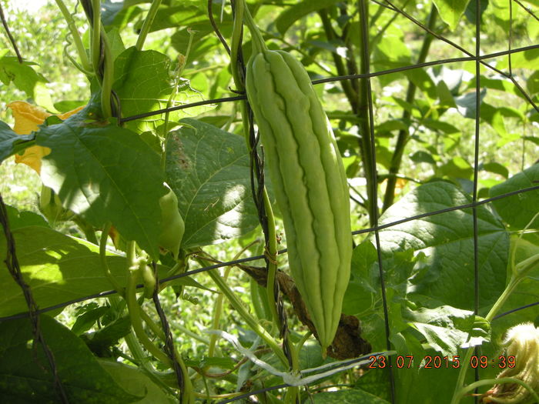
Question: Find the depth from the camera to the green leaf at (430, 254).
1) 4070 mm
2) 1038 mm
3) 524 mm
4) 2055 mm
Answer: 2) 1038 mm

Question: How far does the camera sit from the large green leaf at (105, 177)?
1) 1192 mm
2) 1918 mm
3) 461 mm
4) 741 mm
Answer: 4) 741 mm

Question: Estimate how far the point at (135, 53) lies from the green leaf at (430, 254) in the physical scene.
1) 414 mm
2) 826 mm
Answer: 1) 414 mm

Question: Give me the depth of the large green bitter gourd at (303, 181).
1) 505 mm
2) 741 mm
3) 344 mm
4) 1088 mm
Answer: 2) 741 mm

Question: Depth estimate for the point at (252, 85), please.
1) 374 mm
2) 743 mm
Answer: 2) 743 mm

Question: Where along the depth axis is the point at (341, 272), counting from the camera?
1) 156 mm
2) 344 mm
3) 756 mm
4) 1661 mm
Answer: 3) 756 mm

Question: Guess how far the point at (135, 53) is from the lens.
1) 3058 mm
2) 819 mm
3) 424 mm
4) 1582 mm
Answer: 2) 819 mm

